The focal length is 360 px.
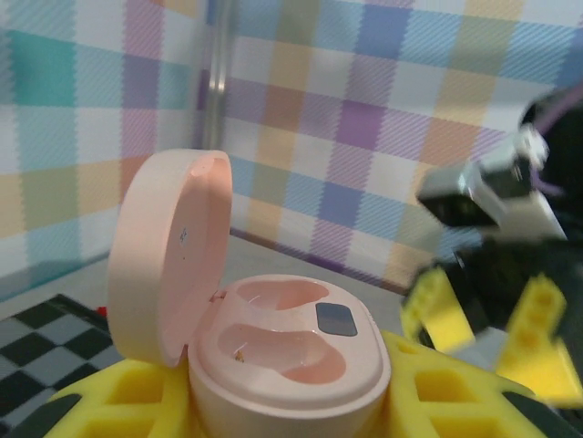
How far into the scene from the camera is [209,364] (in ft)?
0.202

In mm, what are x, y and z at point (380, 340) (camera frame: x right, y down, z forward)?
(19, 25, 73)

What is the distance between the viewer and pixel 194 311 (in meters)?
0.080

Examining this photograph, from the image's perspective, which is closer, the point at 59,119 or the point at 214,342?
the point at 214,342

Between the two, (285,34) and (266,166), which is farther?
(266,166)

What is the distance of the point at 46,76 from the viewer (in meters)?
0.478

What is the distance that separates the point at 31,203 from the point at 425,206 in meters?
0.532

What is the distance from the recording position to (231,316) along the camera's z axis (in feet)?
0.250

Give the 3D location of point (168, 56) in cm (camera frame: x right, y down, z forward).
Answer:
(-22.3, -31.2, 67.6)

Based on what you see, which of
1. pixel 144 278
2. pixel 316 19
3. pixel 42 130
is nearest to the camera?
pixel 144 278

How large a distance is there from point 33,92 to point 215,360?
0.553 metres

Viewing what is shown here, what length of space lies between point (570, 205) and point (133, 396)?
291 mm

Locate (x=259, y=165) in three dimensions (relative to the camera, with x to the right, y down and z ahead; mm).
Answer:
(-64, -128, 846)

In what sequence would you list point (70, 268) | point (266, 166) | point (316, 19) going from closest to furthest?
1. point (70, 268)
2. point (316, 19)
3. point (266, 166)

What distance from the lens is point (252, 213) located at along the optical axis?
34.80 inches

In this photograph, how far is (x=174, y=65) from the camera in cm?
69.6

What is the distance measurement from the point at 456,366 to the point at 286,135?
766 mm

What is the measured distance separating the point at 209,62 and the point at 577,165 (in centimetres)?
73.7

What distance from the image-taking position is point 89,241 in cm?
62.4

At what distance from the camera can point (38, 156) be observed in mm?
499

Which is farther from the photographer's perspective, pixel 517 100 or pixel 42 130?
pixel 517 100

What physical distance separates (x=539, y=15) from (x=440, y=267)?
1.925ft

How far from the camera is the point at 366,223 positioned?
78.3 centimetres
